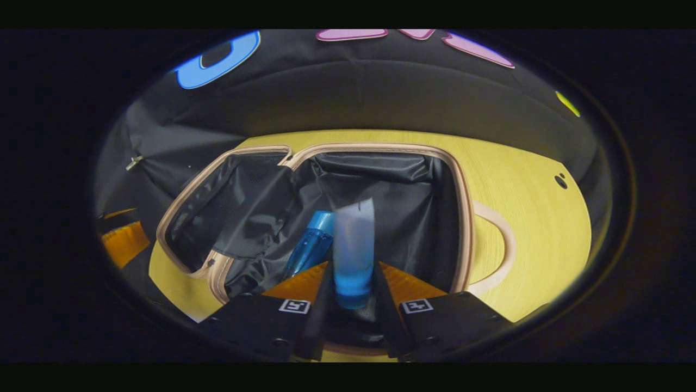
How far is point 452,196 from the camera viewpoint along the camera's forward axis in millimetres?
159

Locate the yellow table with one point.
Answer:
(533,217)

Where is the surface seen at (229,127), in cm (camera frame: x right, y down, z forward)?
(-45.4, -35.2, 40.3)

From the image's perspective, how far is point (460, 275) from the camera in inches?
3.97

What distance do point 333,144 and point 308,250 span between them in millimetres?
178

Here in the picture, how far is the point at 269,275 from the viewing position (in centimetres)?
18.2

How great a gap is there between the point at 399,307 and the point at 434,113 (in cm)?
38.9

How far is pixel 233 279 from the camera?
0.506ft

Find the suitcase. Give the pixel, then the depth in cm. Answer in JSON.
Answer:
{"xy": [462, 217], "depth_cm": 12.9}

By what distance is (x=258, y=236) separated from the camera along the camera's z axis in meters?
0.192

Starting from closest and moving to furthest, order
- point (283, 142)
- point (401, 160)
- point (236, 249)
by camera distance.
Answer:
point (236, 249) < point (401, 160) < point (283, 142)

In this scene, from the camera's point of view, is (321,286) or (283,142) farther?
(283,142)

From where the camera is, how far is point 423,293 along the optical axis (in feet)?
0.259

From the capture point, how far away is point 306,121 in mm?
386

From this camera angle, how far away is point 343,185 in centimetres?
25.8

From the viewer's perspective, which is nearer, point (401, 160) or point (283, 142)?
point (401, 160)

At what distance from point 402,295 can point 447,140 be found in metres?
0.387

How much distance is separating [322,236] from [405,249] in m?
0.102

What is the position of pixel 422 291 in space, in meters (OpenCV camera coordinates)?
(0.047, 0.059, 0.082)

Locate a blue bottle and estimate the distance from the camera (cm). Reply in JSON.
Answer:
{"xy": [311, 247], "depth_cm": 18.1}
